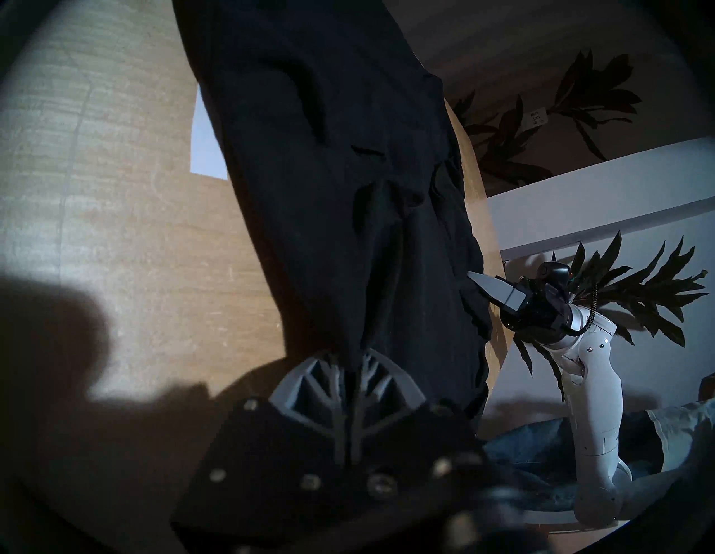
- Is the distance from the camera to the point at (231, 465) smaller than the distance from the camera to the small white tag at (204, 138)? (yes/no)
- yes
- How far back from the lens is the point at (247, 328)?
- approx. 0.097 meters
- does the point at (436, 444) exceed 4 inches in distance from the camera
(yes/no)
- no
